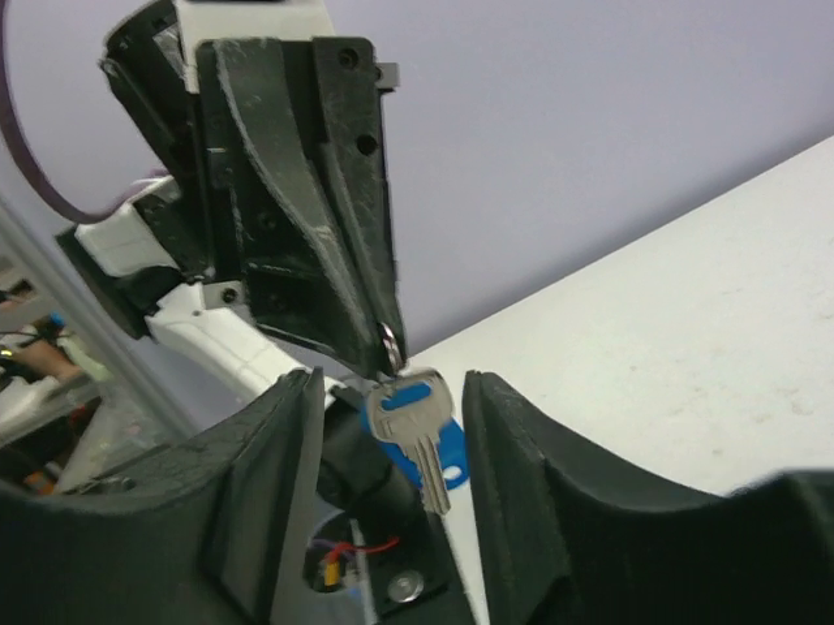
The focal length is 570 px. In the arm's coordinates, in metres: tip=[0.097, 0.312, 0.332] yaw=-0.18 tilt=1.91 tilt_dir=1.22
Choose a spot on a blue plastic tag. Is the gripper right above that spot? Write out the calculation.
Blue plastic tag: at (451, 436)
Spot straight below the gripper: (402, 398)
Gap right in the image: about 0.004 m
Gap up in the image: about 0.007 m (as if seen from straight overhead; perspective puts the point's pixel below the landing spot)
Image right, in the arm's axes = (cos(yaw), sin(yaw)) = (cos(-0.18), sin(-0.18)) = (0.984, -0.179)
Image up, in the arm's axes = (-sin(yaw), cos(yaw)) = (0.179, 0.984)
Move = gap right * image right + gap up * image up = 0.004 * (0.984, -0.179) + 0.007 * (0.179, 0.984) = (0.005, 0.006) m
Goal = tip + move = (0.097, 0.312) + (0.005, 0.006) = (0.102, 0.318) m
Distance to move = sqrt(0.005^2 + 0.006^2) = 0.008 m
Lined up (within 0.02 m)? 0.008 < 0.02, so yes
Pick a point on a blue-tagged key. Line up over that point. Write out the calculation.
Blue-tagged key: at (409, 402)
Spot straight below the gripper: (402, 398)
Gap right in the image: about 0.001 m
Gap up in the image: about 0.001 m
Image right, in the arm's axes = (cos(yaw), sin(yaw)) = (cos(-0.18), sin(-0.18)) = (0.984, -0.179)
Image up, in the arm's axes = (-sin(yaw), cos(yaw)) = (0.179, 0.984)
Move = gap right * image right + gap up * image up = 0.001 * (0.984, -0.179) + 0.001 * (0.179, 0.984) = (0.001, 0.001) m
Goal = tip + move = (0.097, 0.312) + (0.001, 0.001) = (0.098, 0.313) m
Distance to move = sqrt(0.001^2 + 0.001^2) = 0.001 m
Lined up before the move (within 0.02 m)? 0.001 < 0.02, so yes
